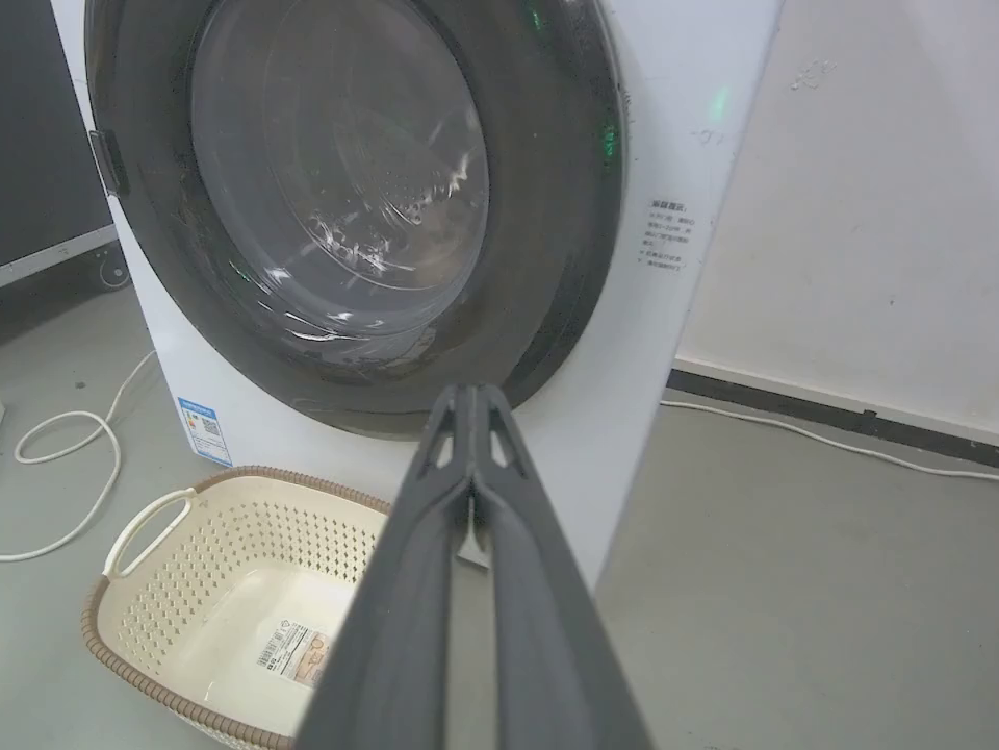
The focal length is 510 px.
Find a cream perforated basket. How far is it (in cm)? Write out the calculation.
Pixel: (141, 583)
Endpoints: (172, 710), (275, 470)
Size in the image = sqrt((275 - 172)^2 + (710 - 470)^2) = 261 px
True size ≈ 25.2 cm
Distance = focal length * true size / size in the image = 510 * 25.2 / 261 = 49.2 cm
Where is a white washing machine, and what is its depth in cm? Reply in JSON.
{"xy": [629, 364], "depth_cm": 41.1}
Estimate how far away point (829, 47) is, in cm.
66.0
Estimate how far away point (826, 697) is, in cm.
54.5
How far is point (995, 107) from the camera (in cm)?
61.7
